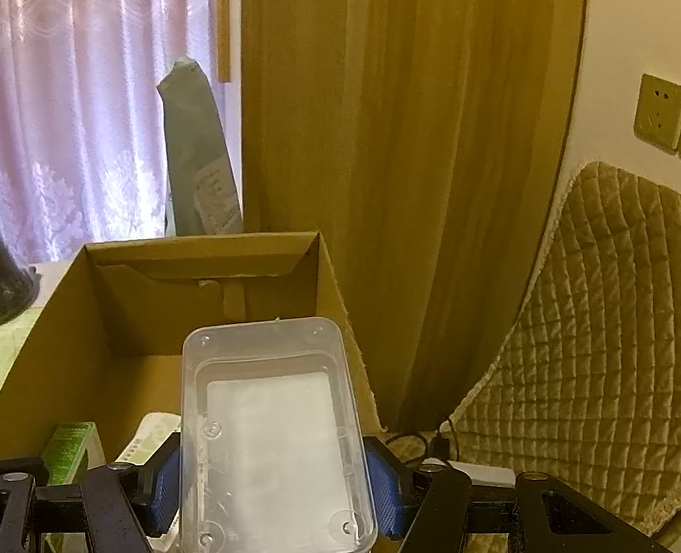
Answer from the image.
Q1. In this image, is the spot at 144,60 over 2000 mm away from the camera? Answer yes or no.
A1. No.

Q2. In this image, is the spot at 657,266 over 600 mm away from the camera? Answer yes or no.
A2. No.

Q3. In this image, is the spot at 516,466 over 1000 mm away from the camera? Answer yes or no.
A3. No.

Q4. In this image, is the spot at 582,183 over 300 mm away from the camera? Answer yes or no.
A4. Yes.

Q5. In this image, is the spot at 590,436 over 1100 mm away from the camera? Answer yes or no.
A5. No.

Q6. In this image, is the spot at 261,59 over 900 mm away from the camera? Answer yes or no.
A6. No.

